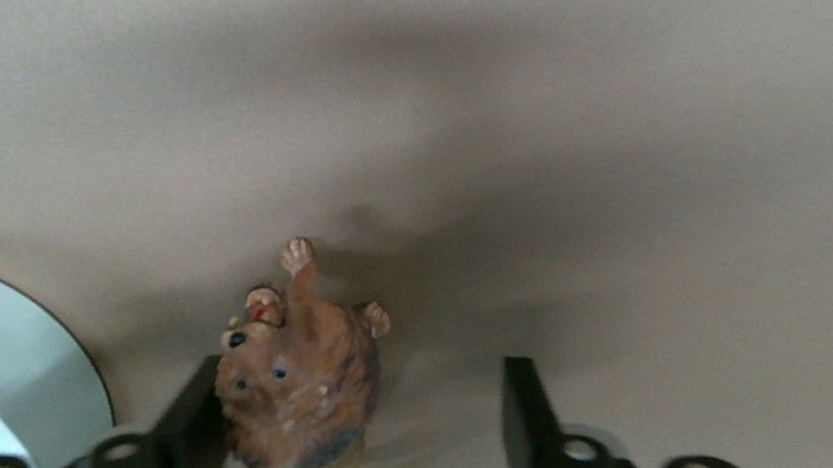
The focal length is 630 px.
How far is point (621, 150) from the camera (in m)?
0.178
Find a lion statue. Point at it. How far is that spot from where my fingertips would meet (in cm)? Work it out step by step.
Where the fingertips would meet: pixel (369, 384), depth ≈ 16.4 cm
Lion statue: pixel (299, 391), depth ≈ 12.5 cm
Forward = object depth - fingertip depth = 12.5 - 16.4 = -3.9 cm
Right of the fingertips ≈ -1.2 cm
Down from the fingertips ≈ -1.3 cm
Total distance = √(forward² + right² + down²) = √((-3.9)² + (-1.2)² + (-1.3)²) = 4.3 cm
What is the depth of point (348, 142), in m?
0.176
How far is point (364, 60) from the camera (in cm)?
16.9
